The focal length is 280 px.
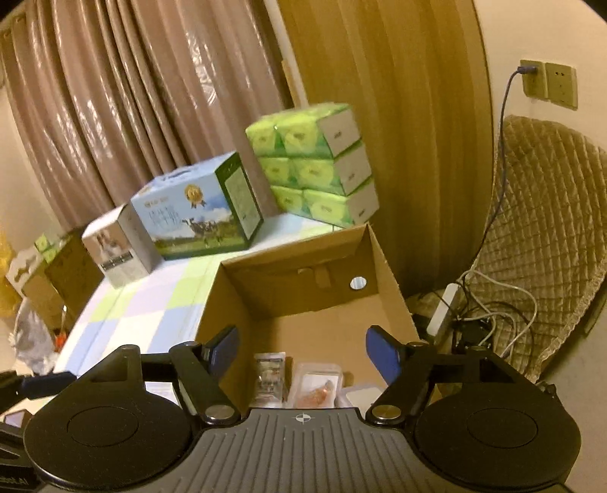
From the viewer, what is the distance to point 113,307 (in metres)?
0.636

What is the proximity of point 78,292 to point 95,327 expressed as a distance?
84.8 cm

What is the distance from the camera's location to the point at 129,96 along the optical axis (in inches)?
45.21

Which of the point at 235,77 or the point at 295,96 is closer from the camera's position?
the point at 295,96

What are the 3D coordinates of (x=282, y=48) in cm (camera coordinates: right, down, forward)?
(-9.3, -102.3, 107.5)

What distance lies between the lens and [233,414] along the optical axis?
0.185 ft

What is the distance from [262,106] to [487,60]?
44.32 inches

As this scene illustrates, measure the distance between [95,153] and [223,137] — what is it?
85.2 cm

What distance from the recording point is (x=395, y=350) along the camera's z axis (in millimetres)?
96

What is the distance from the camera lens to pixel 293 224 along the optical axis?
698mm

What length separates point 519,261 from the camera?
22.21 inches

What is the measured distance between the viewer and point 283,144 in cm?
57.0

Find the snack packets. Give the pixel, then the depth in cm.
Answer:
(270, 376), 35.2 cm

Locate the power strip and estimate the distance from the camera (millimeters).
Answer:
(442, 311), 653 millimeters

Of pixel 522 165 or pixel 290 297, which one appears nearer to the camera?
pixel 290 297

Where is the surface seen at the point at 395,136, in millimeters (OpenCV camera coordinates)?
(234, -315, 638)

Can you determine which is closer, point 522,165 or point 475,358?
point 475,358

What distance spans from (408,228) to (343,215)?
0.997ft

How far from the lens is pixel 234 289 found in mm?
422
